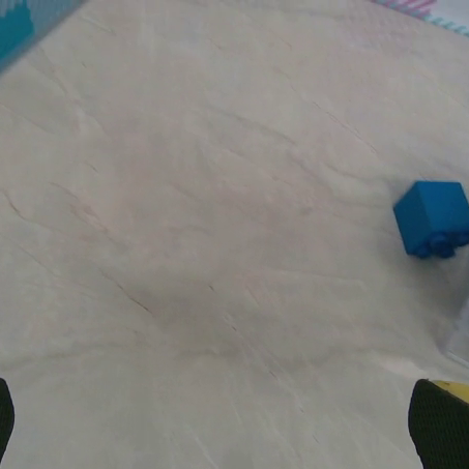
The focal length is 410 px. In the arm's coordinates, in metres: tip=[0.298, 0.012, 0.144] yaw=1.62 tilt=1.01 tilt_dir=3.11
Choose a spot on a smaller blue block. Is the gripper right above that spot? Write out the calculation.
Smaller blue block: pixel (436, 217)
Going straight down, the gripper lands at: (177, 454)
Offset right in the picture ~ 0.154 m
Offset up in the picture ~ 0.129 m
Picture right, in the arm's axes = (cos(yaw), sin(yaw)) = (cos(1.62), sin(1.62)) = (-0.049, 0.999)
Picture up, in the arm's axes = (-sin(yaw), cos(yaw)) = (-0.999, -0.049)
Move = offset right * picture right + offset up * picture up = 0.154 * (-0.049, 0.999) + 0.129 * (-0.999, -0.049) = (-0.136, 0.148) m
Target = tip + move = (0.298, 0.012) + (-0.136, 0.148) = (0.162, 0.160) m
Distance to move = sqrt((-0.136)**2 + 0.148**2) = 0.201 m
Lined up (within 0.02 m)? 0.201 >= 0.02, so no
